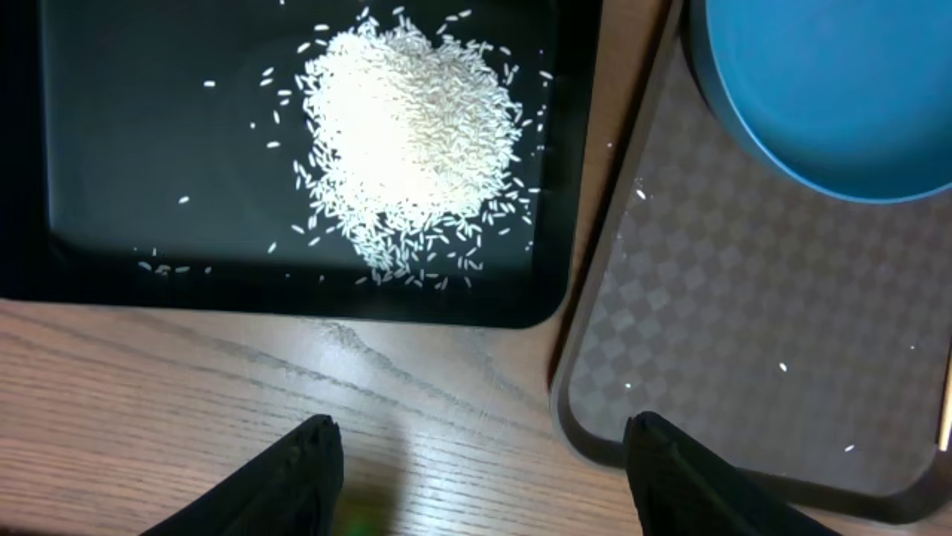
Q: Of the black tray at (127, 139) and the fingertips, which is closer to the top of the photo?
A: the black tray at (127, 139)
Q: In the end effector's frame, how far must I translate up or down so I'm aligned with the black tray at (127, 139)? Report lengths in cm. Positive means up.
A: 2.5
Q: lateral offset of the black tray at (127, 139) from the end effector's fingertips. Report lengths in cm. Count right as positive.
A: -17.5
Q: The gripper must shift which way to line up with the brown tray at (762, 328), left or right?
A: right
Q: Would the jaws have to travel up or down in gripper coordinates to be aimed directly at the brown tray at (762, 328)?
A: down
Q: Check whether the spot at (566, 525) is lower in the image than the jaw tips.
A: yes
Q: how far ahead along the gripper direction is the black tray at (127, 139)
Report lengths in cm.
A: 17.2
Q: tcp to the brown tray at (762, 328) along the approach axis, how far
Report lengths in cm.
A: 18.2
